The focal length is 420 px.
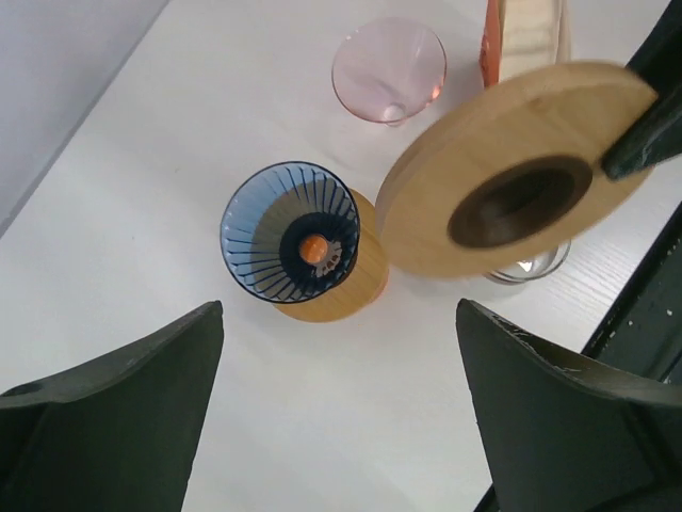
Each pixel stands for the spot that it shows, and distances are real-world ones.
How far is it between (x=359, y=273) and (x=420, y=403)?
194 millimetres

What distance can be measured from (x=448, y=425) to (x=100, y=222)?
1.681ft

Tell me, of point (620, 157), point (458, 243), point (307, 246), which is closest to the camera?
point (620, 157)

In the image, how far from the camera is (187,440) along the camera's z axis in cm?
11.4

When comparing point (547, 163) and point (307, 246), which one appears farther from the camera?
point (307, 246)

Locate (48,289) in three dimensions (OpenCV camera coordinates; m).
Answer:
(-0.404, 0.042, 0.562)

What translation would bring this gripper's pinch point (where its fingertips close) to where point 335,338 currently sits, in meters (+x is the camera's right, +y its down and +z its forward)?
(-0.009, 0.074, 0.329)

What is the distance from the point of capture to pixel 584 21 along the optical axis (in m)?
0.482

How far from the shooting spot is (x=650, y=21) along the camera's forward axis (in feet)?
1.535

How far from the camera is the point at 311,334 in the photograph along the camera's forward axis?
1.590 ft

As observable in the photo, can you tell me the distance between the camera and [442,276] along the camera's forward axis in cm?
20.6

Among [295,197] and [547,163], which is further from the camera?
[295,197]

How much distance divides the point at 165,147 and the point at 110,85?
144 mm

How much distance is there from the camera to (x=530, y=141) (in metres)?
0.142

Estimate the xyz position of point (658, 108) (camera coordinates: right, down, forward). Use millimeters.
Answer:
(106, -51, 140)

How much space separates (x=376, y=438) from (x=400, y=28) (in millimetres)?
448

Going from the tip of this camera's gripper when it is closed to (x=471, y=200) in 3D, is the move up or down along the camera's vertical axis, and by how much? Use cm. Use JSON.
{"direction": "up", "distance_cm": 4.1}

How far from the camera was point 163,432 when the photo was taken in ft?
0.326

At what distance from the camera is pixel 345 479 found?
17.82 inches

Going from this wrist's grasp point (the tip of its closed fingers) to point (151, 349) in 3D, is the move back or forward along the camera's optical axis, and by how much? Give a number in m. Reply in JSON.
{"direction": "back", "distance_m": 0.051}

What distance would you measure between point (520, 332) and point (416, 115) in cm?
43.9

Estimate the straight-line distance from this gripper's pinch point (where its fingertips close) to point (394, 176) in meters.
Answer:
0.054

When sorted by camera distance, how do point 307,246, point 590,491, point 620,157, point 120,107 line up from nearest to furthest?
point 590,491 < point 620,157 < point 307,246 < point 120,107

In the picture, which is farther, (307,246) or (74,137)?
(74,137)

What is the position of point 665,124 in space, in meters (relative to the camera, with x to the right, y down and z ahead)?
(0.109, -0.046, 0.140)

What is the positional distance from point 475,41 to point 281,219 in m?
0.360

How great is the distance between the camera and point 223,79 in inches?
22.17
